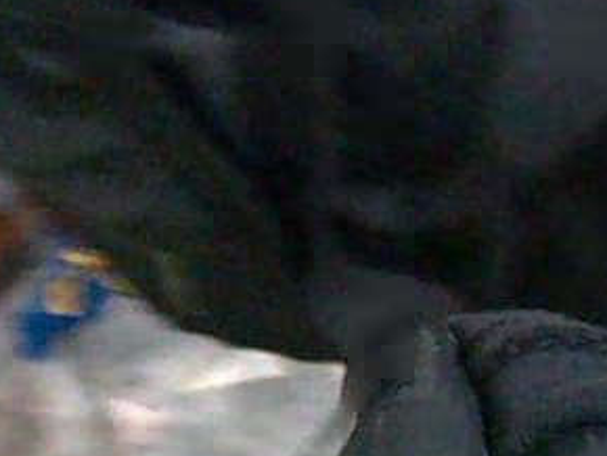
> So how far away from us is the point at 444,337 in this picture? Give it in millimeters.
Approximately 86mm.
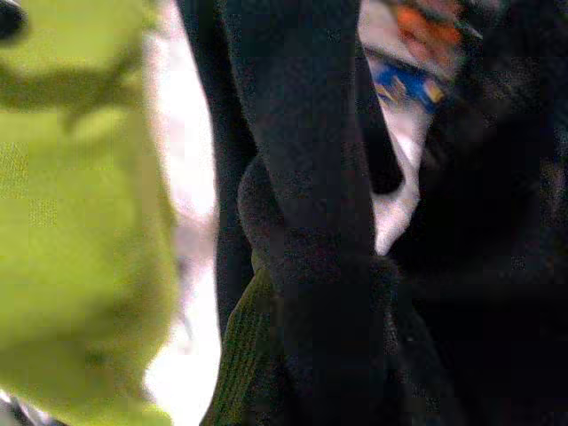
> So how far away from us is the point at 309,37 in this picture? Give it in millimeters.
Approximately 56mm.
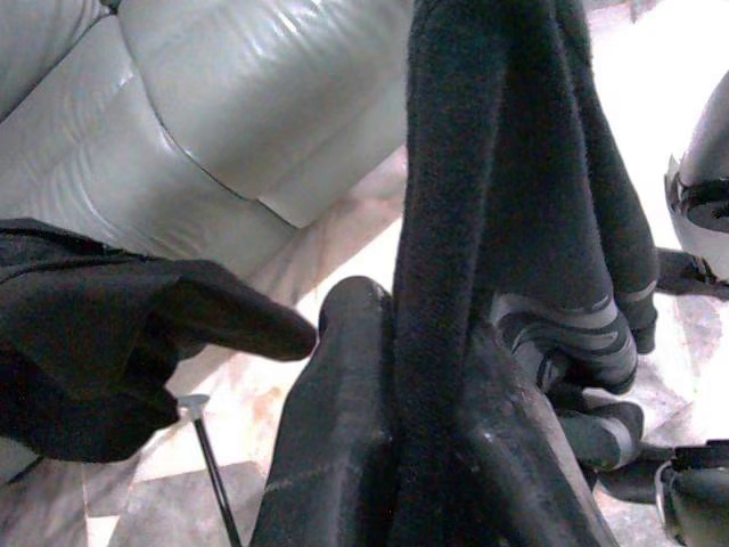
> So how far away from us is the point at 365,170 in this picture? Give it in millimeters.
Approximately 847mm.
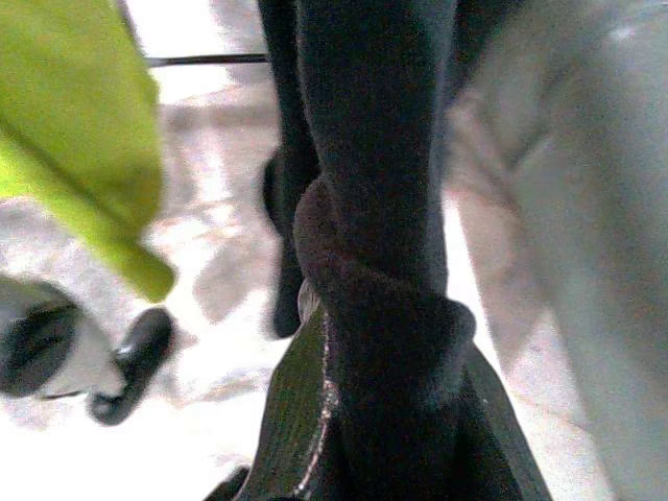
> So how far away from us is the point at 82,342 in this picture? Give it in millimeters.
Approximately 399mm.
